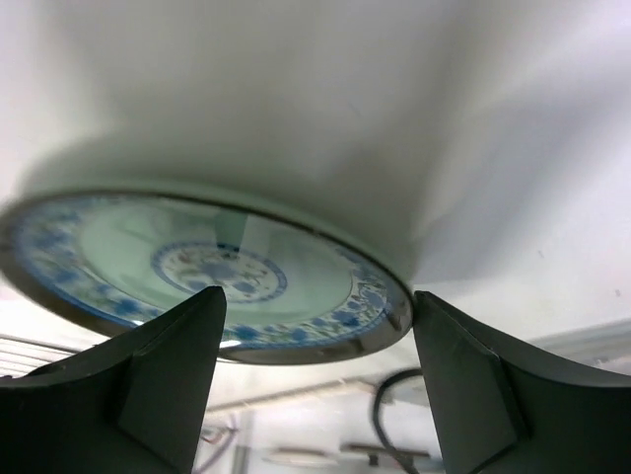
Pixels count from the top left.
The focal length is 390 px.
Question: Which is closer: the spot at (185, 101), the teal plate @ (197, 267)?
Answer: the spot at (185, 101)

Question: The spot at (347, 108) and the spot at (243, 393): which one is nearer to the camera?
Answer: the spot at (347, 108)

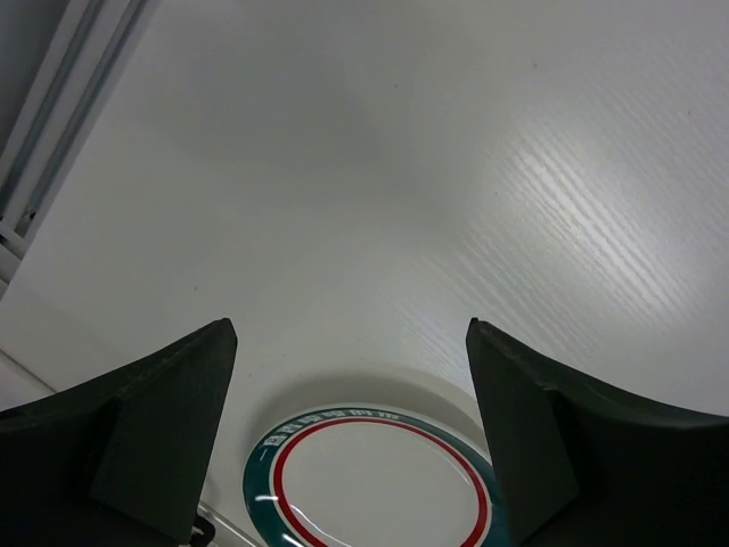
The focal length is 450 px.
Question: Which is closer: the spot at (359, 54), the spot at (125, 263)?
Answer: the spot at (359, 54)

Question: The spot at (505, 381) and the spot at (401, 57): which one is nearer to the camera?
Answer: the spot at (505, 381)

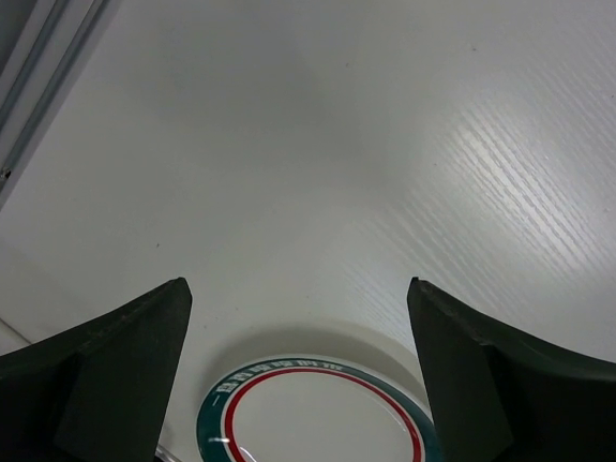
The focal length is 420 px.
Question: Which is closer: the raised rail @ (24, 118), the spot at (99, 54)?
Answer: the spot at (99, 54)

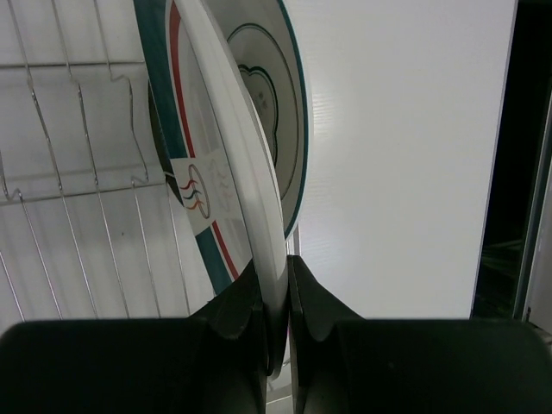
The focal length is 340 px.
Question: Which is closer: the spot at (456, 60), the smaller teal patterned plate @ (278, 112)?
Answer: the smaller teal patterned plate @ (278, 112)

